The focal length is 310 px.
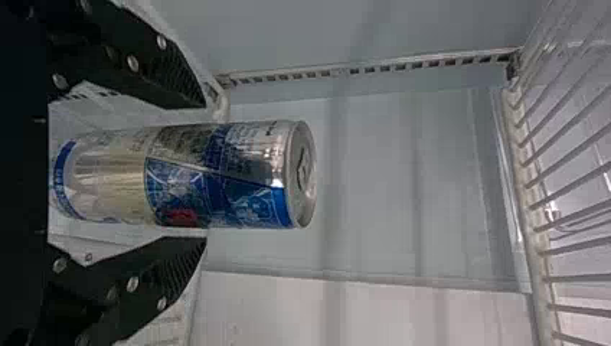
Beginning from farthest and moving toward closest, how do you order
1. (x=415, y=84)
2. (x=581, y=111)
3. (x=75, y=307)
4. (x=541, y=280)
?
1. (x=415, y=84)
2. (x=541, y=280)
3. (x=581, y=111)
4. (x=75, y=307)

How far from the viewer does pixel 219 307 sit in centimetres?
27.2

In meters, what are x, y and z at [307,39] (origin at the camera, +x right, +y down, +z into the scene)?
(-0.002, -0.114, 0.269)

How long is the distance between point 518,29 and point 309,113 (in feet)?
0.63

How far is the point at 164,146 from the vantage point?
146mm

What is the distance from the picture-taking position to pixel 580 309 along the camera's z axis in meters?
0.18

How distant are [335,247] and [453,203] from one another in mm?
111

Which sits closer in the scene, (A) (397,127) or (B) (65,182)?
(B) (65,182)

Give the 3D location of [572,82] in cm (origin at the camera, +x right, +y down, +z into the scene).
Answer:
(15.7, -5.3, 18.5)

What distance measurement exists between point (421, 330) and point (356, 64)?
23.0 cm

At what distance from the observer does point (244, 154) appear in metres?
0.13

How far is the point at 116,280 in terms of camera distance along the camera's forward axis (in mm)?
107

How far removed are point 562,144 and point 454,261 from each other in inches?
4.55

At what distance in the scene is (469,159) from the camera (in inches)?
11.09

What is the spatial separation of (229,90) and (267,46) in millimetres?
78

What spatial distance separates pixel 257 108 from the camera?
349mm

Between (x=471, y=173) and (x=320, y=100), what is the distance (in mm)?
165

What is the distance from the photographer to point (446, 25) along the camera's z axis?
243mm

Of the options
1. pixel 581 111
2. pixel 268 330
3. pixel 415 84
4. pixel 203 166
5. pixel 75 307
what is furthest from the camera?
pixel 415 84

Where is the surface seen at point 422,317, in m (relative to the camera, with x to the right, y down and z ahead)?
(0.085, 0.110, 0.234)

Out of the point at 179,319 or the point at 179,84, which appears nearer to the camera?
the point at 179,84

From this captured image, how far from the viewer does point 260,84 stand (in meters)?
0.33

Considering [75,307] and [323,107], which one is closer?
[75,307]
